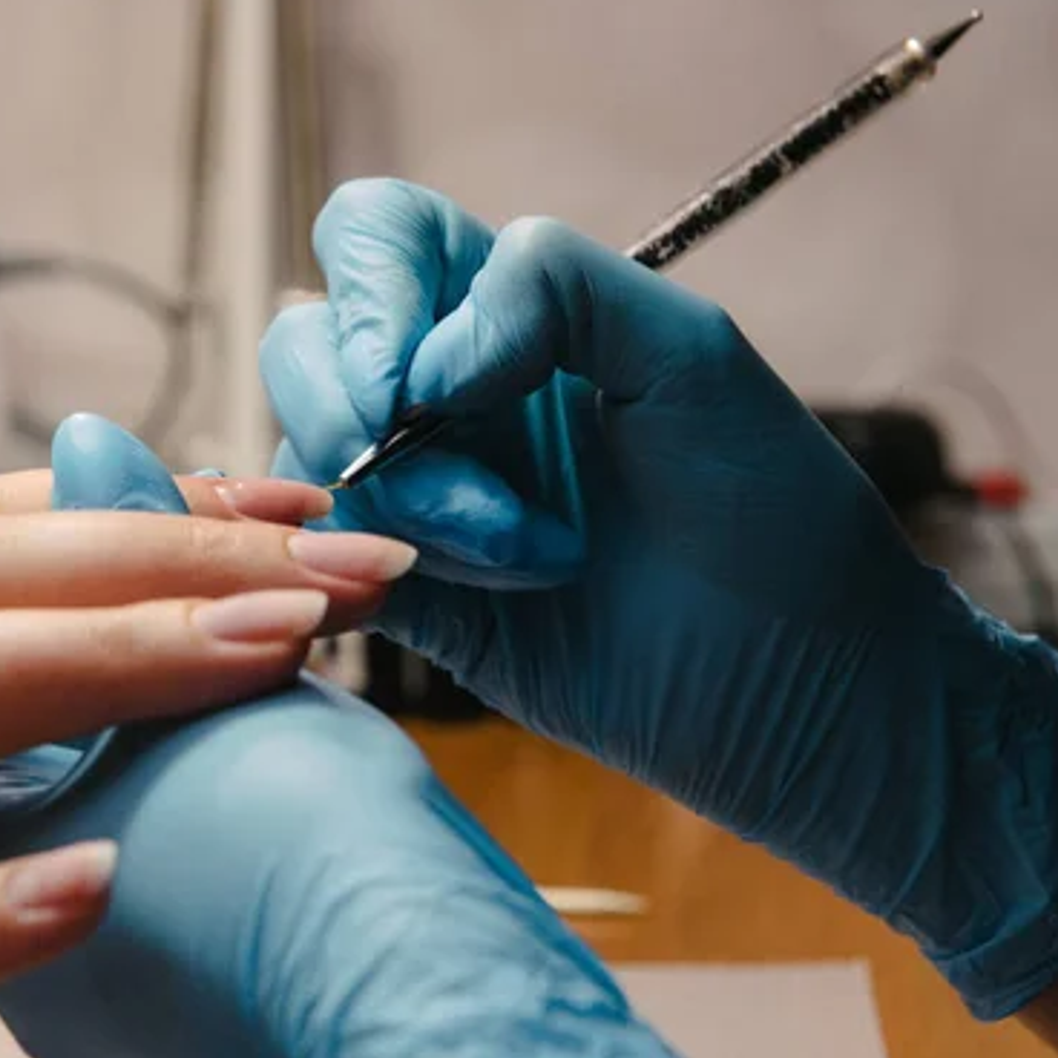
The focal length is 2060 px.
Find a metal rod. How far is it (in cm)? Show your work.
Position in the image: (723, 199)
Edges: (332, 487), (976, 10)
Size in pixels = √((976 - 332)² + (487 - 10)²) = 801 px
Actual size ≈ 10.9 cm
Depth = focal length · actual size / size in pixels = 2060 · 10.9 / 801 = 28.0 cm
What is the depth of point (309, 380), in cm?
29.7
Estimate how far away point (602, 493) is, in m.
0.296
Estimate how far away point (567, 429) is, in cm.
30.0
